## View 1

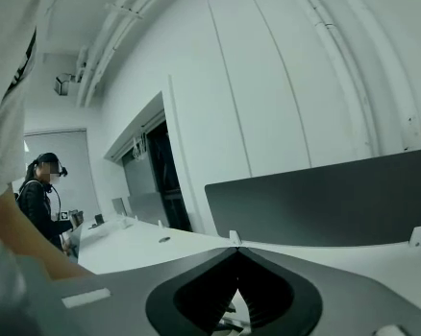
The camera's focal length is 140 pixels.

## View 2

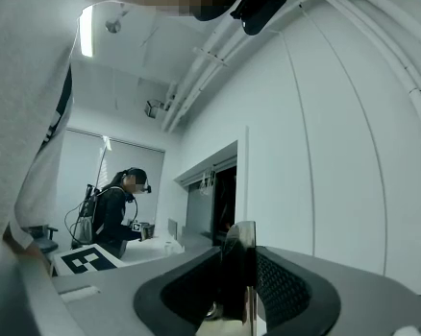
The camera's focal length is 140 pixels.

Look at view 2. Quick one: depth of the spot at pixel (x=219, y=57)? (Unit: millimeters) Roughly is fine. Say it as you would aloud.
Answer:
one thousand two hundred five millimetres
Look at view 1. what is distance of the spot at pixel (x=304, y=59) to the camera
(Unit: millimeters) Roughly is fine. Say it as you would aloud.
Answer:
four hundred forty-two millimetres
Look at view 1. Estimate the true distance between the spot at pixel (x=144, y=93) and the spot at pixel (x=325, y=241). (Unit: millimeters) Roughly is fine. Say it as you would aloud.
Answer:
one thousand five hundred sixty millimetres
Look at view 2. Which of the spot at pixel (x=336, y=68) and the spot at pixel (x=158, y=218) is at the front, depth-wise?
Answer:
the spot at pixel (x=336, y=68)
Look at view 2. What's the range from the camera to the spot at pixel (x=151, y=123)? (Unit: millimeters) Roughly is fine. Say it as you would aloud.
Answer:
two thousand three hundred ninety-eight millimetres
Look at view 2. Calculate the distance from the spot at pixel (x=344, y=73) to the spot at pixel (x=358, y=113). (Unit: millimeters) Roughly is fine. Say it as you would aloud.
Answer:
two hundred twenty-four millimetres
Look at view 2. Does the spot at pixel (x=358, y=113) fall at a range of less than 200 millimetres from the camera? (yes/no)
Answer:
no
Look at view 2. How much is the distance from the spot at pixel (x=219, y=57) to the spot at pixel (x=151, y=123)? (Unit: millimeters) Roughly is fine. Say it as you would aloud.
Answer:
one thousand six hundred twenty-five millimetres
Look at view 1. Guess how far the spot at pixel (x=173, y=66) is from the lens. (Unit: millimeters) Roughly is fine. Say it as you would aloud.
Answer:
nine hundred forty-two millimetres
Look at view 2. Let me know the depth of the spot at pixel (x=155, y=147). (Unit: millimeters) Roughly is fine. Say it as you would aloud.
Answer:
two thousand three hundred fifty-five millimetres
